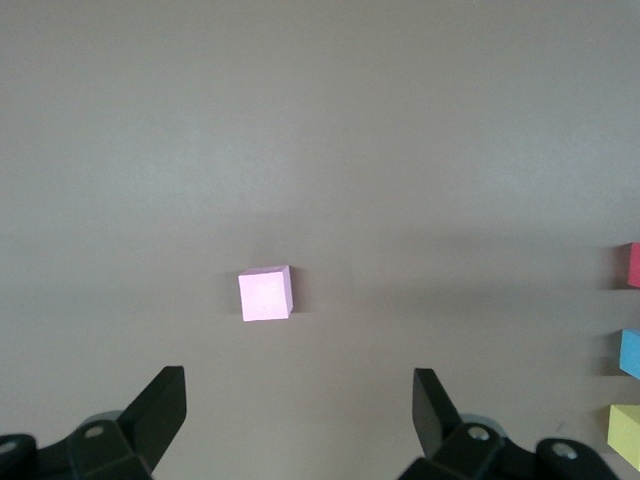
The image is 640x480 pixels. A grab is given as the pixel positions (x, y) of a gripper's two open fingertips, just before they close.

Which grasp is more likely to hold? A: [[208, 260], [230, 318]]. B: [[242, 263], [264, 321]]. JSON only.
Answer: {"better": "B", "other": "misses"}

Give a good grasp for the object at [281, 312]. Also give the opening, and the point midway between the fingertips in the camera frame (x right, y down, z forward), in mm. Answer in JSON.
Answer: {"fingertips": [[238, 292], [296, 289]], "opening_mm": 80, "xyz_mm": [-77, 65, 536]}

